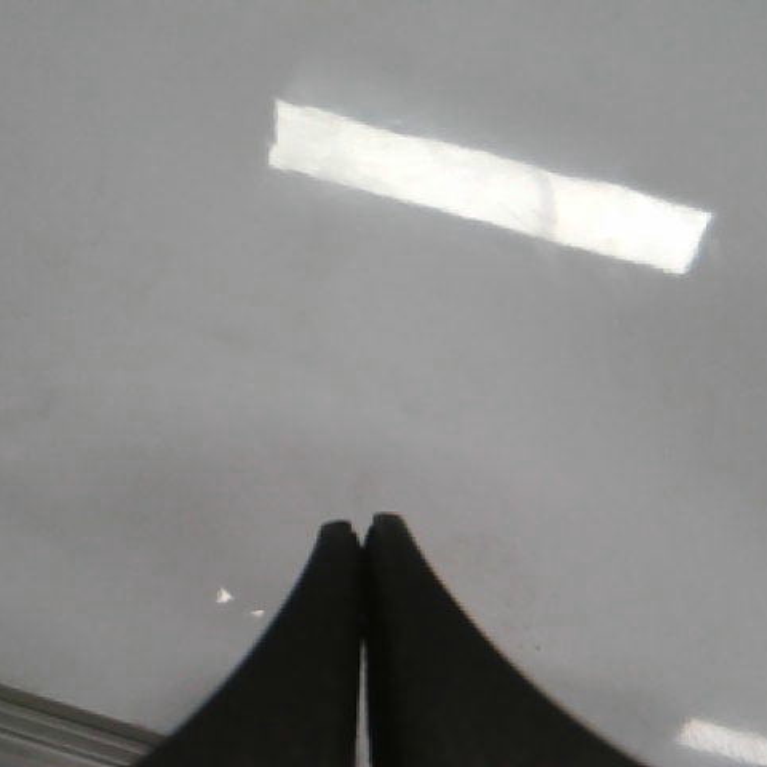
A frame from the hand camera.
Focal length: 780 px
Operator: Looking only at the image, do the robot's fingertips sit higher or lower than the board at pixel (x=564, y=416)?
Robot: In the image, the robot's fingertips appear lower than the board at pixel (x=564, y=416).
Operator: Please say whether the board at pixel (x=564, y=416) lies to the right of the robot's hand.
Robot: yes
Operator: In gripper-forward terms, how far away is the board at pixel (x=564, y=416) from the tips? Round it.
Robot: Around 0.08 m forward.
